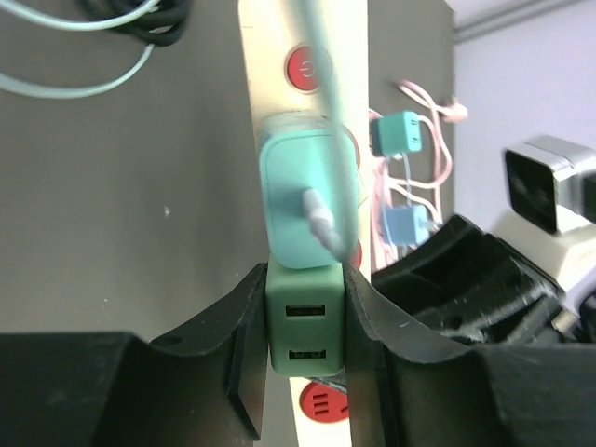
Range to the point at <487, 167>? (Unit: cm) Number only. 64.4
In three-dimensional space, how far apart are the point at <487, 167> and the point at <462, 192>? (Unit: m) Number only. 0.061
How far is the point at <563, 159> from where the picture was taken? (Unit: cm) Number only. 17.0
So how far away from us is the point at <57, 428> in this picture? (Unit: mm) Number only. 30
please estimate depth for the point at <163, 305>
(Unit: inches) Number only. 10.0
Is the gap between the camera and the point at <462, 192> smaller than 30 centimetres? No.
